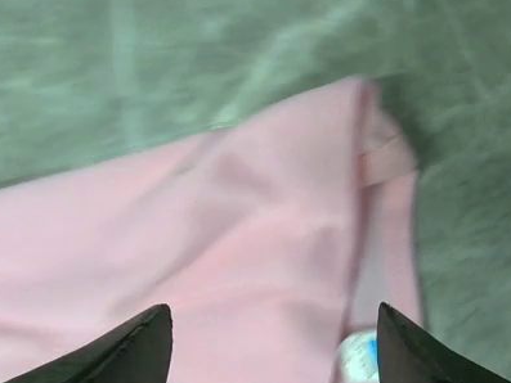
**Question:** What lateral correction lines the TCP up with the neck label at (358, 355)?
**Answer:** For the neck label at (358, 355): 3.7 cm to the right.

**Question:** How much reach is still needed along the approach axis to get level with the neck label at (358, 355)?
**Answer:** Around 3.5 cm to go.

